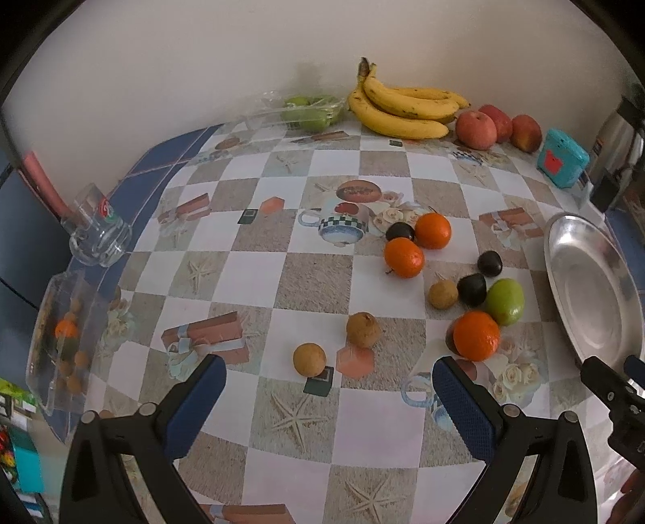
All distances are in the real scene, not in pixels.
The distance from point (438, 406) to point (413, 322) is 7.3 cm.
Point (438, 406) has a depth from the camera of 14.9 cm.
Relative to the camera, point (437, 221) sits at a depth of 20.8 cm.
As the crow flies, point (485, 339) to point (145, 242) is 41.2 cm.
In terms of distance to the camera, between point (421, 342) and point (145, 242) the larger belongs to point (145, 242).
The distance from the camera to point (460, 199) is 26.3 cm.
